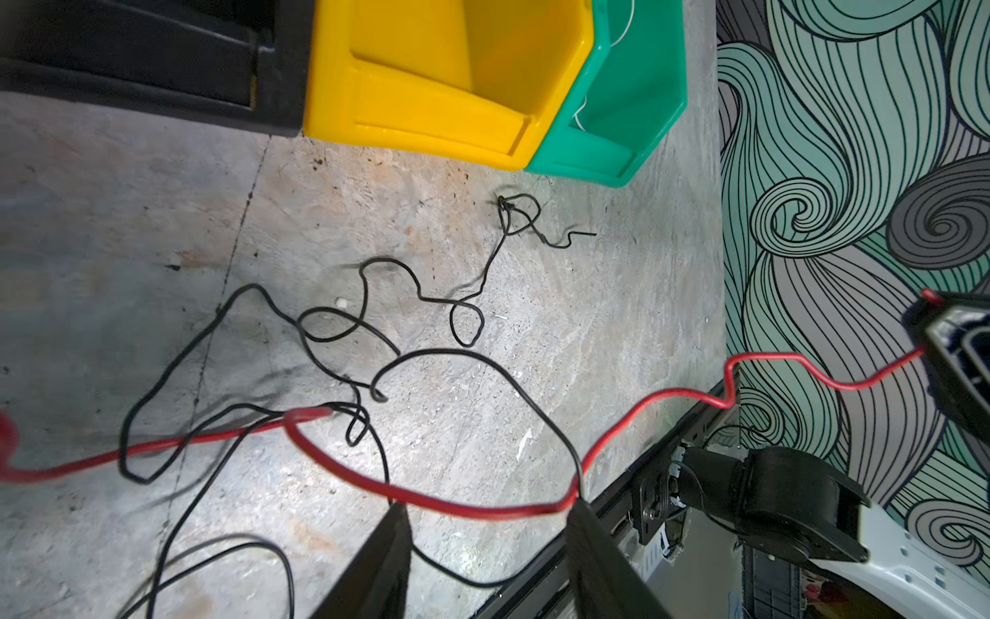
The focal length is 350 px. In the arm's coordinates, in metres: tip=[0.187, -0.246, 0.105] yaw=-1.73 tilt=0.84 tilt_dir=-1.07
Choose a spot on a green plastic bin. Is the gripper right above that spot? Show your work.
Green plastic bin: pixel (630, 80)
Going straight down, the gripper lands at: (348, 433)
Error right in the picture ≈ 0.190 m
Error up in the picture ≈ 0.217 m
Picture right, in the arm's axes = (cos(yaw), sin(yaw)) = (cos(-1.73), sin(-1.73)) = (-0.159, -0.987)
Picture up, in the arm's axes = (-sin(yaw), cos(yaw)) = (0.987, -0.159)
Move = error right × picture right + error up × picture up = 0.190 × (-0.159, -0.987) + 0.217 × (0.987, -0.159) = (0.184, -0.222) m
New position = tip + move = (0.187, -0.246) + (0.184, -0.222) = (0.371, -0.468) m
Length of the move = √(0.184² + (-0.222)²) = 0.288 m
Lined up (within 0.02 m)? 0.288 ≥ 0.02, so no
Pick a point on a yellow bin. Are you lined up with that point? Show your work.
Yellow bin: pixel (490, 86)
Going straight down, the gripper lands at: (348, 433)
Error right in the picture ≈ 0.074 m
Error up in the picture ≈ 0.177 m
Picture right, in the arm's axes = (cos(yaw), sin(yaw)) = (cos(-1.73), sin(-1.73)) = (-0.159, -0.987)
Picture up, in the arm's axes = (-sin(yaw), cos(yaw)) = (0.987, -0.159)
Move = error right × picture right + error up × picture up = 0.074 × (-0.159, -0.987) + 0.177 × (0.987, -0.159) = (0.163, -0.101) m
New position = tip + move = (0.187, -0.246) + (0.163, -0.101) = (0.350, -0.347) m
Length of the move = √(0.163² + (-0.101)²) = 0.192 m
Lined up (within 0.02 m)? 0.192 ≥ 0.02, so no
